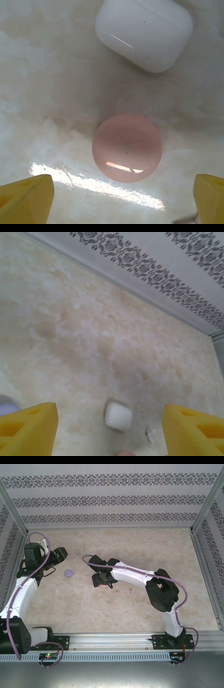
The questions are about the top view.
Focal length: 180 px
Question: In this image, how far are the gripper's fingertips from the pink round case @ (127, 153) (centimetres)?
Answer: 3.0 centimetres from the fingertips.

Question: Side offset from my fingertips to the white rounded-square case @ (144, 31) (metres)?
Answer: Estimate: 0.013 metres to the right.

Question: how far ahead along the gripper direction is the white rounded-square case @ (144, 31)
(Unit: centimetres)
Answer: Around 5.4 centimetres to go.

